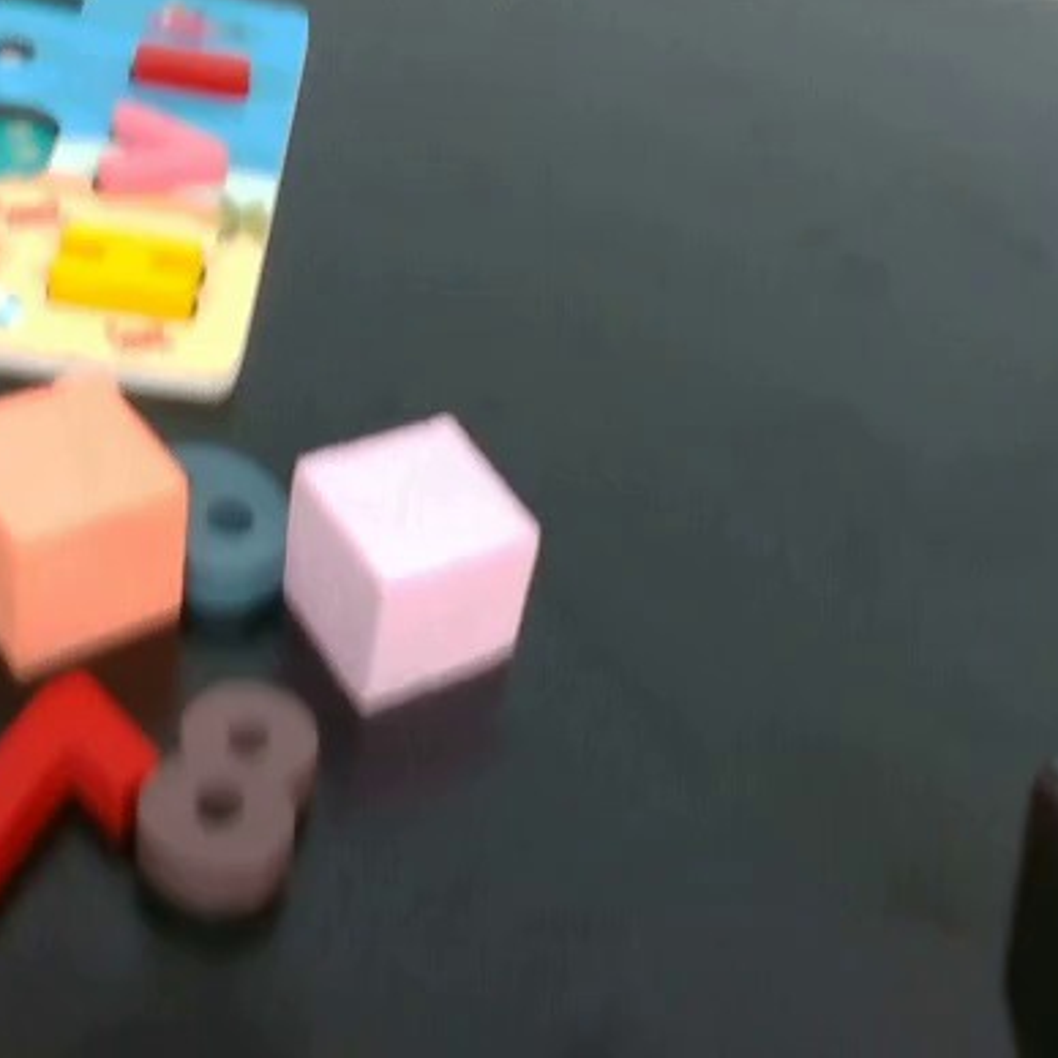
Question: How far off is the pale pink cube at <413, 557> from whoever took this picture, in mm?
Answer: 301 millimetres

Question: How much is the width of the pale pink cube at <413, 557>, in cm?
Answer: 5.1 centimetres

